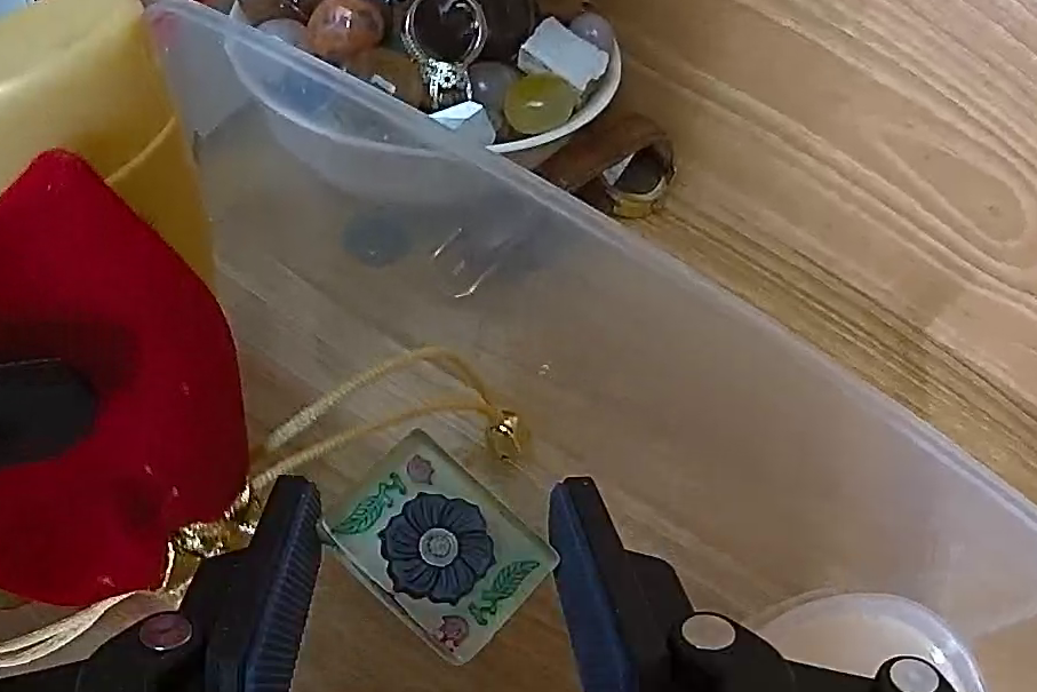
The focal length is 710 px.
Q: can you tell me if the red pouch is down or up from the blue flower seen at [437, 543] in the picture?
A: up
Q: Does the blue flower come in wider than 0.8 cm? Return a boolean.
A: True
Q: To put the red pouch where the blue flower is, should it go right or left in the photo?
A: right
